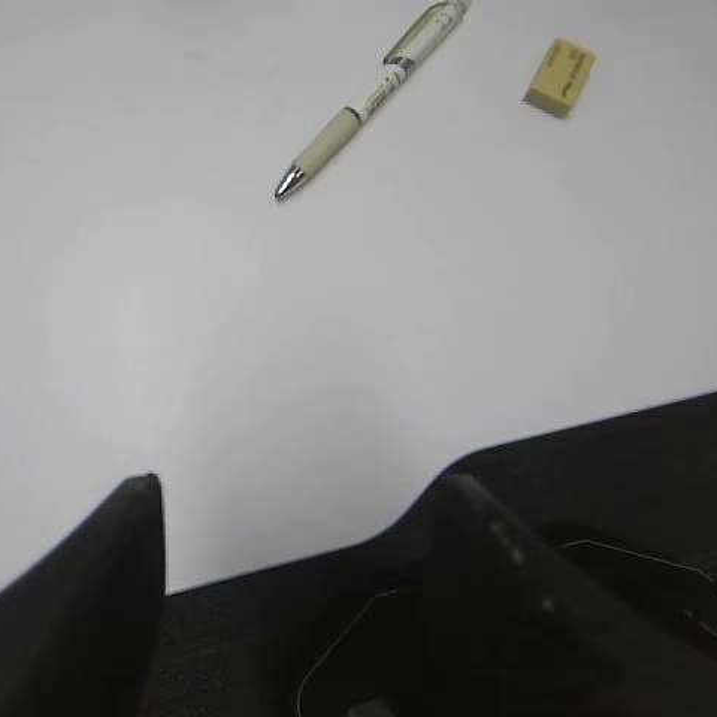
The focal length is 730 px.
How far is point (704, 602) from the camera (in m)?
0.83
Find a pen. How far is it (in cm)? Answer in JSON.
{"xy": [341, 127], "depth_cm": 33.6}
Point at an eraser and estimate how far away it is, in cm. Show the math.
Position in the image: (556, 88)
Opposite edges: (545, 110), (577, 46)
Size in the image = √((577 − 545)² + (110 − 46)²) = 72 px
Actual size ≈ 3.4 cm
Depth = focal length × actual size ÷ size in the image = 730 × 3.4 ÷ 72 = 34.5 cm
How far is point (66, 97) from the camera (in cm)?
34.6
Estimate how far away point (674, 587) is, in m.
0.84
